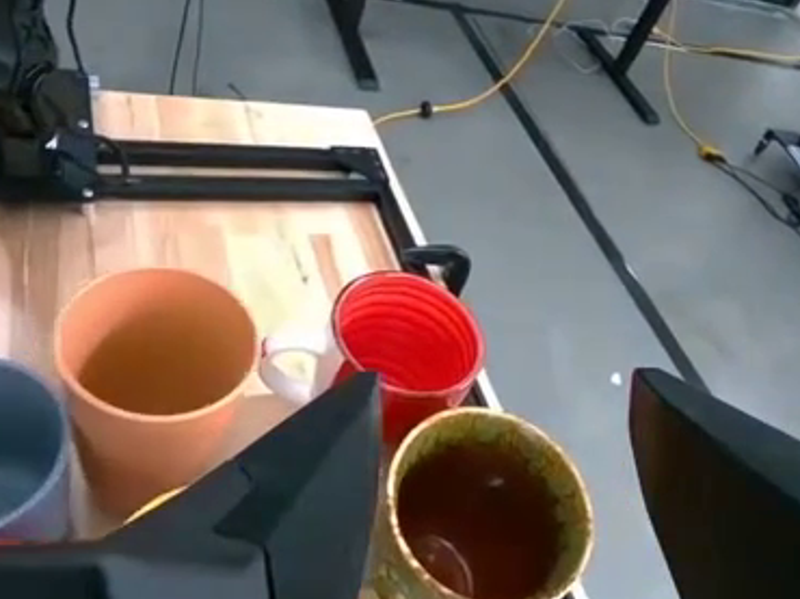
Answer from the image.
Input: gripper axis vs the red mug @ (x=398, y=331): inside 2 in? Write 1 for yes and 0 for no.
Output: 0
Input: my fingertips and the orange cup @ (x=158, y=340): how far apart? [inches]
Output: 11.5 in
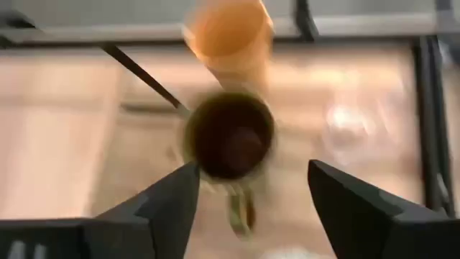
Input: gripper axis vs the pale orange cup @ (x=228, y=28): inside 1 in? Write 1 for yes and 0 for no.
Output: 0
